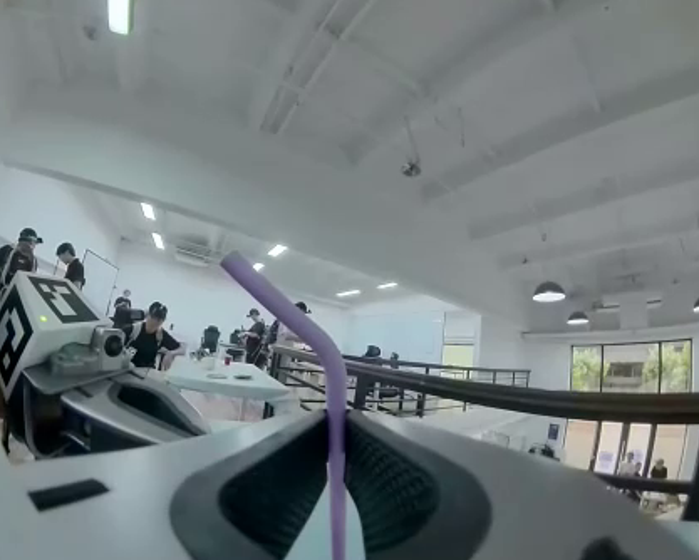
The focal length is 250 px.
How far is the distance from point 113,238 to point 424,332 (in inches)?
310.00

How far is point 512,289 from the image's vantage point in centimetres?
601.3

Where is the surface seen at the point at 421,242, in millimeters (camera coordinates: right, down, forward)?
(1237, -648, 4286)

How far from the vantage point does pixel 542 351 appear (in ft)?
18.549

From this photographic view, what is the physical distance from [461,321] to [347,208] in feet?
12.134

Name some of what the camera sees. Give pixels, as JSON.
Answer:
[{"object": "purple bent straw", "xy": [332, 438]}]

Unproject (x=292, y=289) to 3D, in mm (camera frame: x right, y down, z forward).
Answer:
(-1371, 221, 6012)

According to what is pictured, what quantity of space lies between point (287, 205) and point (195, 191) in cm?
109.9

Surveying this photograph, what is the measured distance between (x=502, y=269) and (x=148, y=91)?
7.390m

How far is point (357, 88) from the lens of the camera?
8.021ft

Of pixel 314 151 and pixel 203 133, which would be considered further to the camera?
pixel 314 151

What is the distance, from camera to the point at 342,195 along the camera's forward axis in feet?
11.511

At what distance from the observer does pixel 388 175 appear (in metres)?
3.876

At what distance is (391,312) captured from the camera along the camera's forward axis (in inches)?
233.61

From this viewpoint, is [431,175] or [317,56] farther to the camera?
[431,175]

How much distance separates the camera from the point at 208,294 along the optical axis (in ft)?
19.496

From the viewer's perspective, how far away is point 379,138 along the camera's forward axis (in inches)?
112.18

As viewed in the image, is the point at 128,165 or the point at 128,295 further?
the point at 128,295
